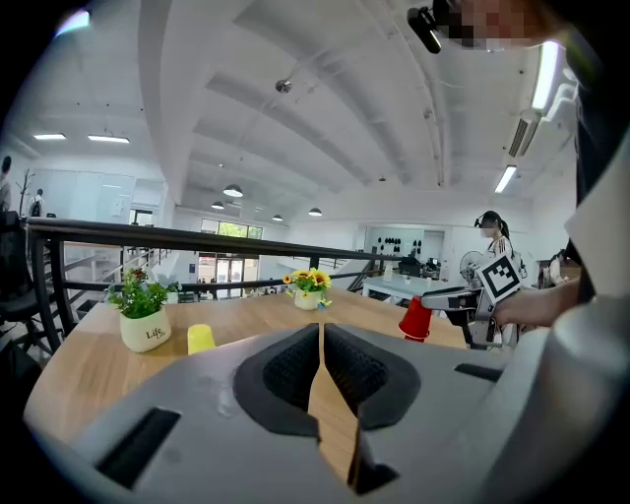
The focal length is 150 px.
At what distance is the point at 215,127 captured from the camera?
8.397ft

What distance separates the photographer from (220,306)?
475 millimetres

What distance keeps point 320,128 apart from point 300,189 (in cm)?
321.0

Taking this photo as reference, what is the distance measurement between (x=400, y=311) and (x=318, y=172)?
5244 millimetres

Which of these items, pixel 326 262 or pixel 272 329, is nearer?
pixel 272 329

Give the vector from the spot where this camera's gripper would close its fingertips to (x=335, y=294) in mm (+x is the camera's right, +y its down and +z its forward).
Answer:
(89, 192, 727)

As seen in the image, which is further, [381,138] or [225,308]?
[381,138]

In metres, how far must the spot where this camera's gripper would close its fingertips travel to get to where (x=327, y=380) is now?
0.245

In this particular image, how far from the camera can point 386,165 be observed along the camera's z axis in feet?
13.005

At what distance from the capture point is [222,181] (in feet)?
15.750

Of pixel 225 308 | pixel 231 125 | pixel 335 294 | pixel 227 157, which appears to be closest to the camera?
pixel 225 308

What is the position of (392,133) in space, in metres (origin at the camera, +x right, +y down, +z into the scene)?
(1.628, -2.627, 2.580)

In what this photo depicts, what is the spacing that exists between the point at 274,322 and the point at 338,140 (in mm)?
4234

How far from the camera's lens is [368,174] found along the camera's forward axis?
185.91 inches

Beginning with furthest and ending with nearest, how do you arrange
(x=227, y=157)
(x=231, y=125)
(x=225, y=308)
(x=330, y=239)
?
1. (x=330, y=239)
2. (x=227, y=157)
3. (x=231, y=125)
4. (x=225, y=308)

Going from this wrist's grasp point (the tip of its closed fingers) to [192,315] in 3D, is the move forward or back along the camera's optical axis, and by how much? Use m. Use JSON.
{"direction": "forward", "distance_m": 0.260}

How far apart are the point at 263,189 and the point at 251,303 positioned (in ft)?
20.170

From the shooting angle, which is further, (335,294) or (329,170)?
(329,170)

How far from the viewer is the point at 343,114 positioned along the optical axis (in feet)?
7.913

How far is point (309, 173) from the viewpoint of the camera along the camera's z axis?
4.932 metres

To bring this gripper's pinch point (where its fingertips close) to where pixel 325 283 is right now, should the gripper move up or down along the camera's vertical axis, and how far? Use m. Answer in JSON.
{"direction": "down", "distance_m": 0.075}

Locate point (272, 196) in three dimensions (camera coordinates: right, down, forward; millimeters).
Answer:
(-2028, -2458, 6183)

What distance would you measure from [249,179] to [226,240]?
543.0 cm

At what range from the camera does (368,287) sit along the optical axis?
1348mm

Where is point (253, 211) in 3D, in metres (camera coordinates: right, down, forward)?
(-2.820, -1.789, 6.076)

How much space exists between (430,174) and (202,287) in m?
5.628

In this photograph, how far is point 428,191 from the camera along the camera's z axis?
4.075 metres
